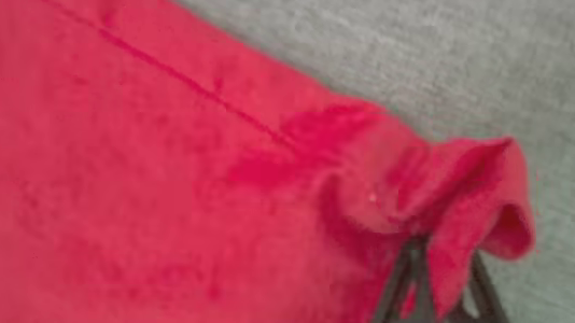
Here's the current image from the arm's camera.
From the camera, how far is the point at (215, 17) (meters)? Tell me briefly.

The camera is separated from the point at (215, 17) by 0.115 meters.

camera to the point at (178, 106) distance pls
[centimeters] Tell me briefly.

In this image, the depth of the point at (178, 106) is roughly 11.7 centimeters.

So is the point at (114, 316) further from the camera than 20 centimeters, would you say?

no

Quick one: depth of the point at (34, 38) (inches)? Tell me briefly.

The point at (34, 38) lies at roughly 4.8 inches from the camera.

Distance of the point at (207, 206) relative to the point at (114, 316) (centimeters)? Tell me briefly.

The 3D distance between the point at (114, 316) and the point at (207, 206) comes to 3.3 centimeters.

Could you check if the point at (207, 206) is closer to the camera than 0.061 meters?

no

